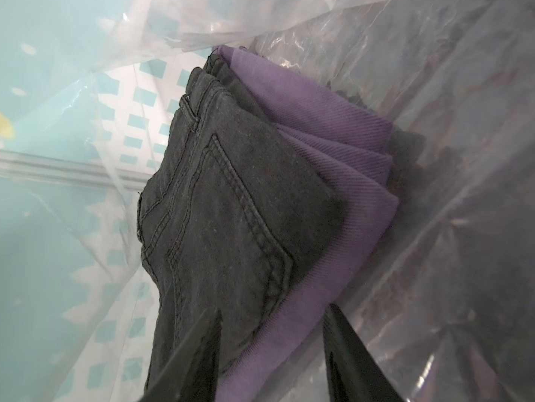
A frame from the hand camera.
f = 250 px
what's the forward distance to the folded dark denim trousers at (228, 198) from the fingertips along the tool axis
Report lengths in centimetres. Answer in JSON. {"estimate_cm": 7.4}
Which side would I find the folded dark denim trousers at (228, 198) on relative to my fingers, left or right? Answer in JSON. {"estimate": "left"}
